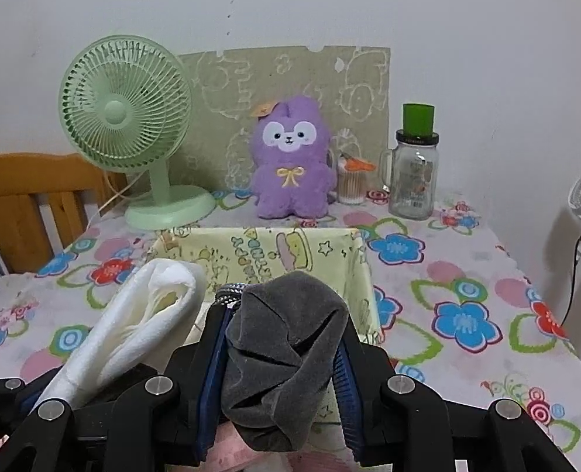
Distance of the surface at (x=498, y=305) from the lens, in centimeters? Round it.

37 cm

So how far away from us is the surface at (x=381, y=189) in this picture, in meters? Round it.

0.68 m

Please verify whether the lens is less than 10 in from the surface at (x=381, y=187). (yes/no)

no

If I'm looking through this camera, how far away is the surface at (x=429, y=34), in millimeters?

563 mm

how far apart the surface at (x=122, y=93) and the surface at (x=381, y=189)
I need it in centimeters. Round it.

49 cm

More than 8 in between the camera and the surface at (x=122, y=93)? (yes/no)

yes

